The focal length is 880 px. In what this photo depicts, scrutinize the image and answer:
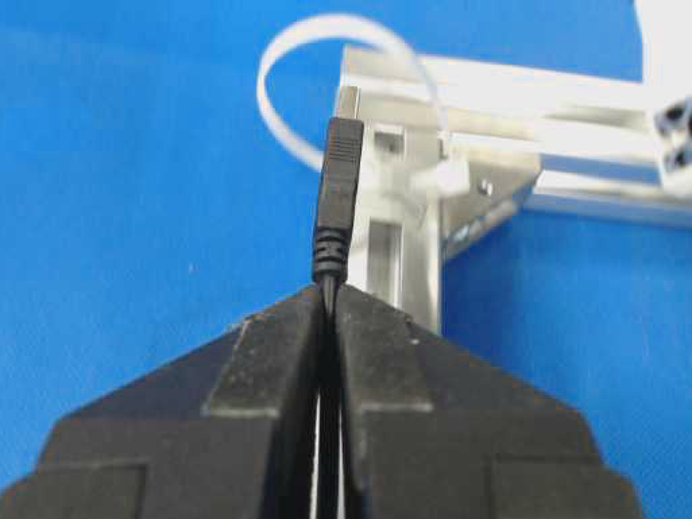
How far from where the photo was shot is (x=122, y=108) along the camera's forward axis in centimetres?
27.0

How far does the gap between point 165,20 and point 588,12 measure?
150 millimetres

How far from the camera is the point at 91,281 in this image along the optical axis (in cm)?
23.7

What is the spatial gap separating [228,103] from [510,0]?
0.371 feet

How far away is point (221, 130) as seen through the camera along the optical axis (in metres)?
0.270

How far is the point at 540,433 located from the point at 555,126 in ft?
0.566

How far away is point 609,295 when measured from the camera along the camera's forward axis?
0.254 metres

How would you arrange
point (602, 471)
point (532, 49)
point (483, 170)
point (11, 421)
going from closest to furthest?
1. point (602, 471)
2. point (11, 421)
3. point (483, 170)
4. point (532, 49)

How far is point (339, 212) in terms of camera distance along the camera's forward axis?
0.493ft

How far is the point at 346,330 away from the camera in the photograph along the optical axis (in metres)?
0.130

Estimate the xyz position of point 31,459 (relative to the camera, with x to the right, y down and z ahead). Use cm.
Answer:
(-7.6, 4.8, 20.9)

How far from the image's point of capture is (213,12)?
0.973 feet

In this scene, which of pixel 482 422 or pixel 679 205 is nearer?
pixel 482 422

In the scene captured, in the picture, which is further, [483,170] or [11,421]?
[483,170]

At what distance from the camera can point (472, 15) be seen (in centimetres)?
31.0

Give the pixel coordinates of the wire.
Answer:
[337, 205]

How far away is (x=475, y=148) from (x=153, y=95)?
10.3 cm

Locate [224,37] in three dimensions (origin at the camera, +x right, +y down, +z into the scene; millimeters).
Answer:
(-40, -74, 291)
